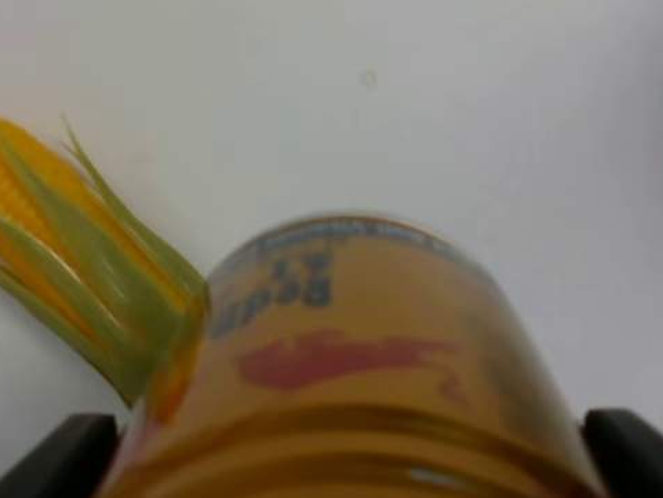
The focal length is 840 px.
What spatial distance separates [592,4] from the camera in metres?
0.29

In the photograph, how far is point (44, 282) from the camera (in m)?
0.27

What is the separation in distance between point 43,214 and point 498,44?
0.534ft

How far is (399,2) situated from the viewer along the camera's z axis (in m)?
0.29

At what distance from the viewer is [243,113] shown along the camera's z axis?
0.29 meters

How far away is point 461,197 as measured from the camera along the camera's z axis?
294 millimetres

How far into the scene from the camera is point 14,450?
0.30m

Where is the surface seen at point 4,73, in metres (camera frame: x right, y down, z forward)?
(-0.115, -0.062, 0.293)

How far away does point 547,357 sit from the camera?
0.972 ft

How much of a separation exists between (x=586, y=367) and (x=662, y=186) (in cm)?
6.7

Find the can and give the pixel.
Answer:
(356, 377)

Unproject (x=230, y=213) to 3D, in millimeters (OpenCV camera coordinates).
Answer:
(-36, -13, 294)

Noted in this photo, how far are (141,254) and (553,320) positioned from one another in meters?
0.14

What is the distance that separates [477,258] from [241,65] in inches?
4.19

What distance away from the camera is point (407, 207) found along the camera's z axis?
294 mm
